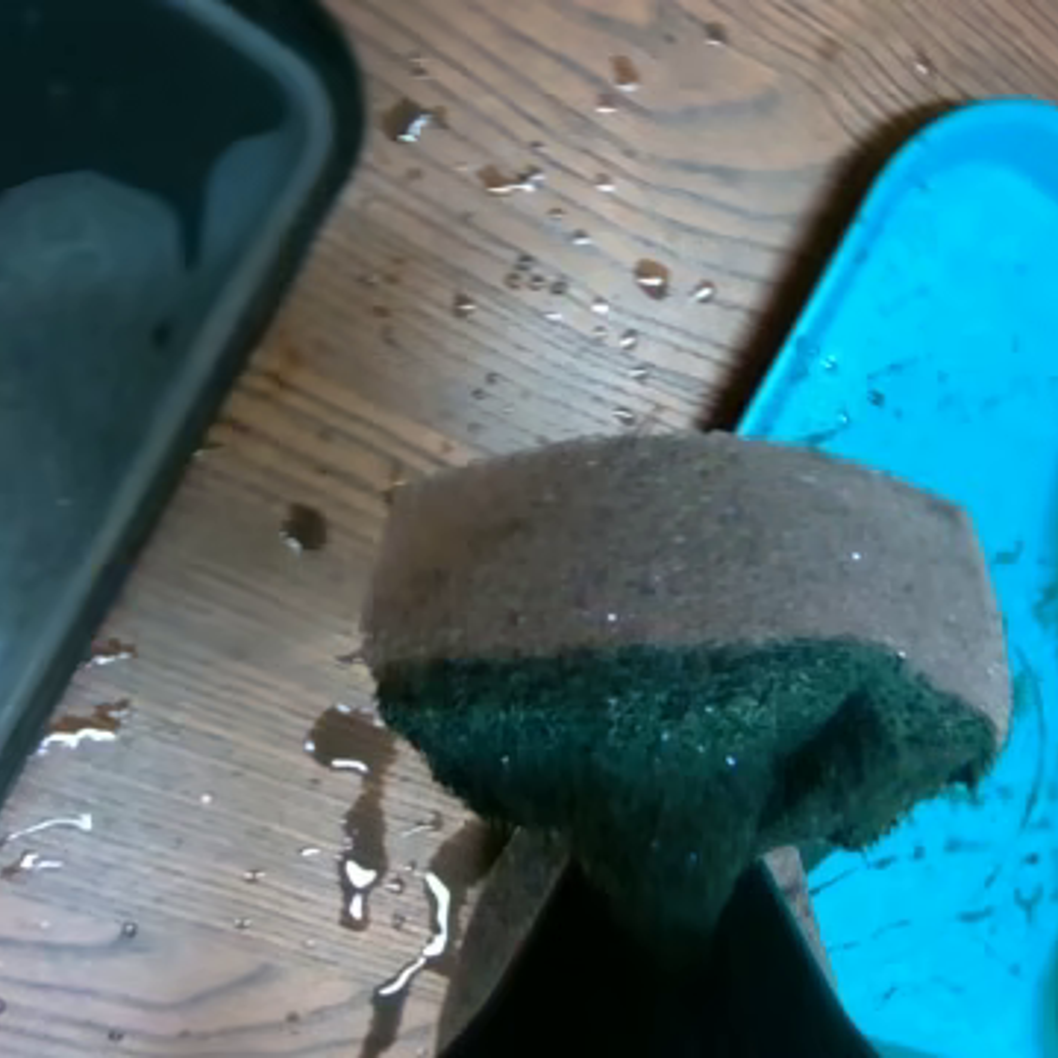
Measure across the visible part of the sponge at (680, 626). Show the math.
True size ≈ 3.7 cm
Endpoints: (633, 438), (742, 871)
Size in the image = √((742 - 633)² + (871 - 438)²) = 447 px
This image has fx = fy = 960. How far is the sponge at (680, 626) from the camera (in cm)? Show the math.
Depth = focal length × true size / size in the image = 960 × 3.7 / 447 = 7.9 cm
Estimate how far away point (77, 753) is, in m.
0.243
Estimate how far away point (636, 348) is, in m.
0.257
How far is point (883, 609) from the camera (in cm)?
8.2
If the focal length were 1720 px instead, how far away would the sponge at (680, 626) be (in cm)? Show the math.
Depth = focal length × true size / size in the image = 1720 × 3.7 / 447 = 14.2 cm
